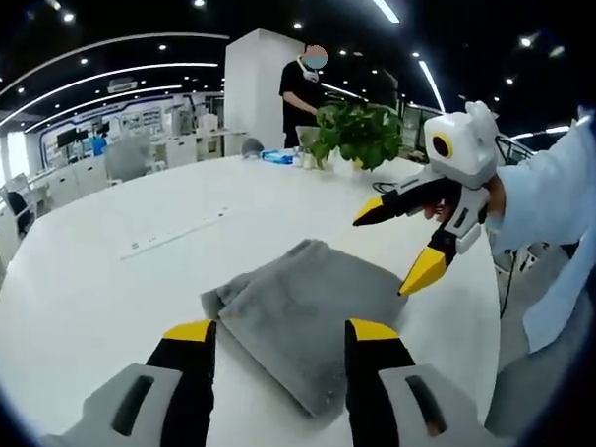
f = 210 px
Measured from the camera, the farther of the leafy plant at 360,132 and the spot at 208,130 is the spot at 208,130.
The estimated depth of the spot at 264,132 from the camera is 315.6 cm.
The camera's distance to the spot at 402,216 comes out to 51.0 cm.
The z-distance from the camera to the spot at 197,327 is 8.6 cm.
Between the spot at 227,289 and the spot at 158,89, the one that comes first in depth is the spot at 227,289.
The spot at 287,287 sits 21.2 cm from the camera.
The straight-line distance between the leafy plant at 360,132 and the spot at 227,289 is 66.3 cm.
